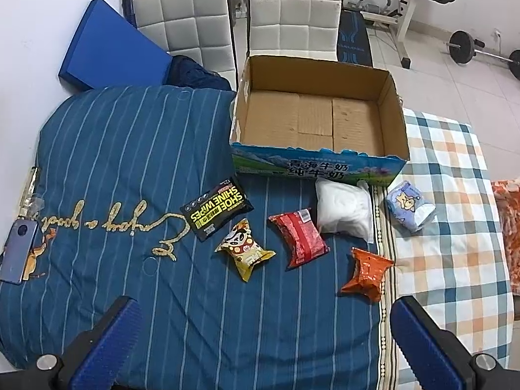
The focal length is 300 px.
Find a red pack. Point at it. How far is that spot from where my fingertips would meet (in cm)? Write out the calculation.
Where the fingertips would meet: pixel (264, 287), depth ≈ 13.1 cm
Red pack: pixel (299, 238), depth ≈ 53.5 cm
Ahead = object depth - fingertip depth = 53.5 - 13.1 = 40.4 cm
Right of the fingertips ≈ 6.1 cm
Down from the fingertips ≈ 1.9 cm
Straight-line distance = √(ahead² + right² + down²) = √(40.4² + 6.1² + 1.9²) = 40.9 cm
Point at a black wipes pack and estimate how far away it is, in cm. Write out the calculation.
Position in the image: (217, 209)
Edges: (189, 226), (244, 191)
Size in the image = √((244 - 189)² + (226 - 191)²) = 65 px
True size ≈ 12.6 cm
Depth = focal length · true size / size in the image = 300 · 12.6 / 65 = 58.2 cm
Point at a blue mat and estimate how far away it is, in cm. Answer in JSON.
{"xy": [107, 52], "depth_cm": 74.5}
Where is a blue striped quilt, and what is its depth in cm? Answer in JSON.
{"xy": [107, 169], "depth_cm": 60.3}
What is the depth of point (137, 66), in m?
0.879
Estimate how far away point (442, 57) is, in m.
1.919
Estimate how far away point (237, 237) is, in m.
0.540
